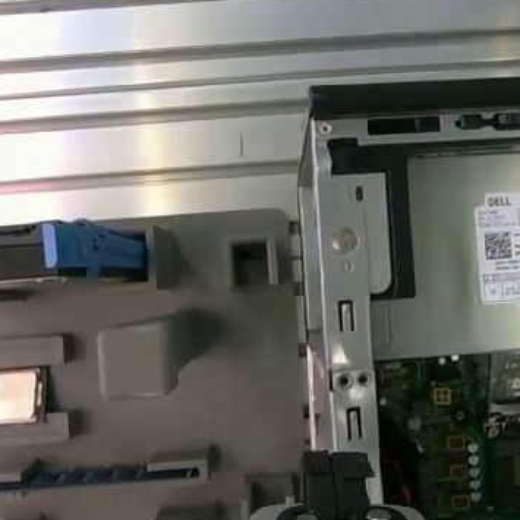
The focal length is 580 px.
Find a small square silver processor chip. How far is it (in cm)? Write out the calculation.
Position in the image: (15, 391)
Opposite edges: (14, 369), (14, 424)
Size in pixels = 424 - 369 = 55 px
Real size: about 3.3 cm
Distance = focal length * real size / size in pixels = 580 * 3.3 / 55 = 34.8 cm
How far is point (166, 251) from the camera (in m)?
0.357
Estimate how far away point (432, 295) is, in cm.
22.1
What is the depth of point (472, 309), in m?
0.221
